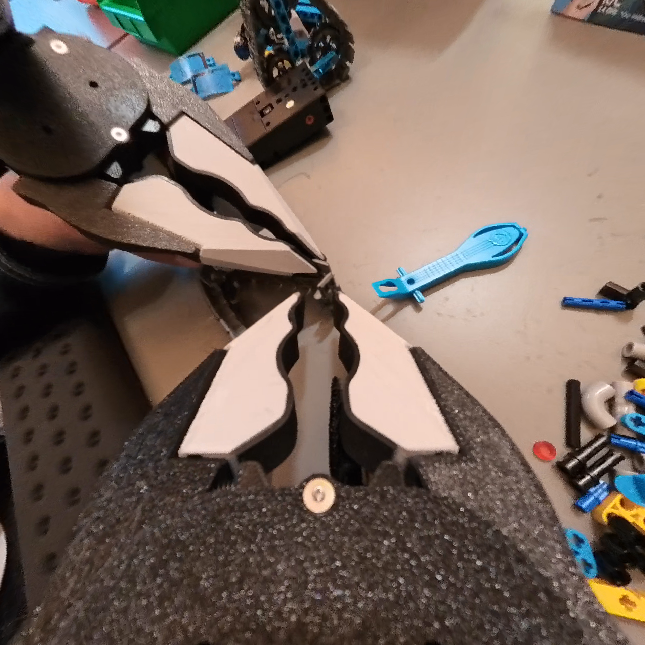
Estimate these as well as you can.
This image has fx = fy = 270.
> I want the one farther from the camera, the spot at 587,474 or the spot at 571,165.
The spot at 571,165
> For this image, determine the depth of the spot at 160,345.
Approx. 21.4 centimeters
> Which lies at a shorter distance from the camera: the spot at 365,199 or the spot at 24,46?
The spot at 24,46
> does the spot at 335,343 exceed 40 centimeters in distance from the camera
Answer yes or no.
No
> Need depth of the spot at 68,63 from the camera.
Approx. 12.1 centimeters
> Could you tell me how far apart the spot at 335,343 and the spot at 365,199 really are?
Approx. 12.1 centimeters
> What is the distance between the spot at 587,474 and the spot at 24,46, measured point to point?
Approx. 30.3 centimeters
